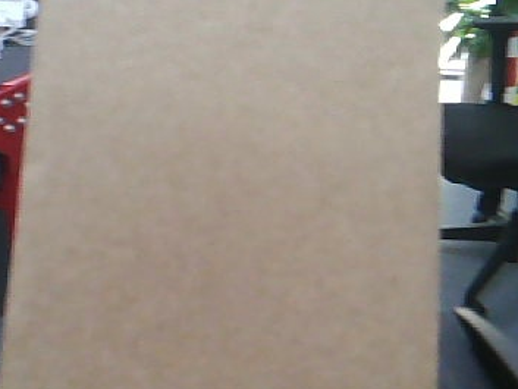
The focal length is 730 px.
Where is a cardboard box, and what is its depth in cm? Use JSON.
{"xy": [217, 188], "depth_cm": 8.1}
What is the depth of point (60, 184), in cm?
8.1
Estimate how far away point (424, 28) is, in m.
0.082
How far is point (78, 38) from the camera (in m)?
0.083
